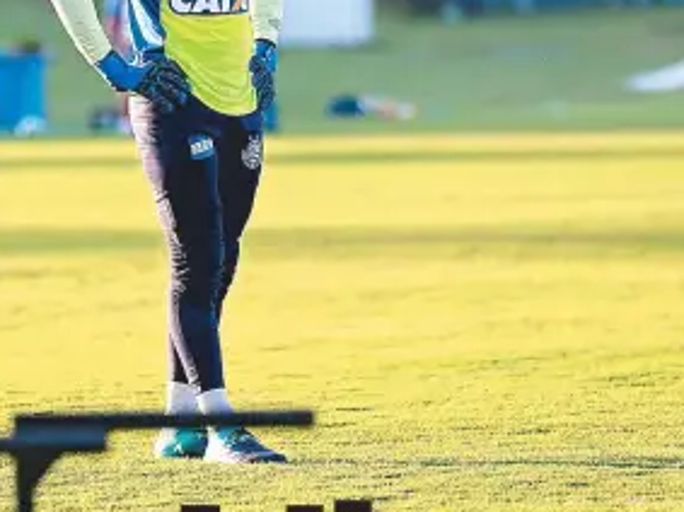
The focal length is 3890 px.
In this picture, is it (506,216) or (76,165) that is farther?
(76,165)

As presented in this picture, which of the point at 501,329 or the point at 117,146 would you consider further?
the point at 117,146

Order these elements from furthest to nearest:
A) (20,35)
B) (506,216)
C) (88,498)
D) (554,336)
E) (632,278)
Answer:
(20,35) > (506,216) > (632,278) > (554,336) > (88,498)

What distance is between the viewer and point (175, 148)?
1145 cm

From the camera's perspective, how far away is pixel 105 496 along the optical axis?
10.8m

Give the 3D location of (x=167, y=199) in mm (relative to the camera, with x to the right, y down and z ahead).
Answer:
(-514, -167, 11482)

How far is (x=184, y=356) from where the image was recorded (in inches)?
455

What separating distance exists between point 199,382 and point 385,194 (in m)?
16.7

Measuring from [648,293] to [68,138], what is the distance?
74.6 ft

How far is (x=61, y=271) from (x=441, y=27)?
49426 mm

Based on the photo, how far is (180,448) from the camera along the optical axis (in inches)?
464

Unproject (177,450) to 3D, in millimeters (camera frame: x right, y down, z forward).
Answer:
(-498, 590, 11798)

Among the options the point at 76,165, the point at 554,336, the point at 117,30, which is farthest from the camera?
the point at 117,30

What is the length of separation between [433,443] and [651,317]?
5.25m

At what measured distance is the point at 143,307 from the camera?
18.6 metres

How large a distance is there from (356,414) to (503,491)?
2.45 meters

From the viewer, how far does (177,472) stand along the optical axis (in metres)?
11.4

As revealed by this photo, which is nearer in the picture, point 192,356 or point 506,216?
point 192,356

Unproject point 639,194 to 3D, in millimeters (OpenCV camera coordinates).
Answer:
(2078, -432, 27303)

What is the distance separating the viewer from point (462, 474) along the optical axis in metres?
11.2

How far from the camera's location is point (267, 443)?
39.4ft

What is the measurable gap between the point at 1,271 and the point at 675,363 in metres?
6.86

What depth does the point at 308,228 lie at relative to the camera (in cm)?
2458
